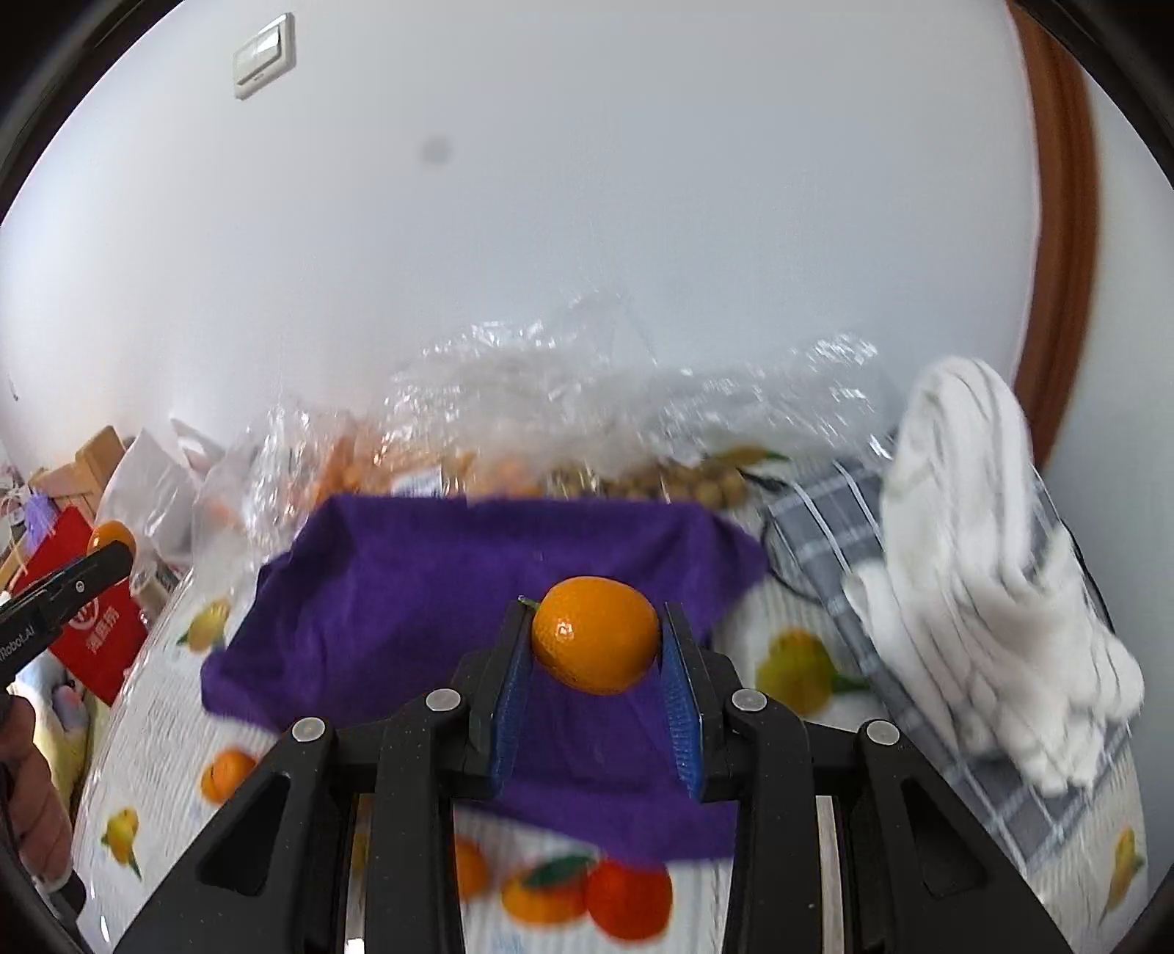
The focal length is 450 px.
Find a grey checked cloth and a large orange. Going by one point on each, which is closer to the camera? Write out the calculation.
Grey checked cloth: pixel (825, 514), depth ≈ 28.0 cm
Large orange: pixel (596, 634), depth ≈ 10.1 cm
Compare the depths: 10.1 < 28.0
Answer: large orange
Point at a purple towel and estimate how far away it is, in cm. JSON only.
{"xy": [385, 591], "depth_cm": 31.6}
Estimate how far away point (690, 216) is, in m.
0.308
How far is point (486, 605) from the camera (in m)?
0.300
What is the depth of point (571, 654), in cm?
10.0
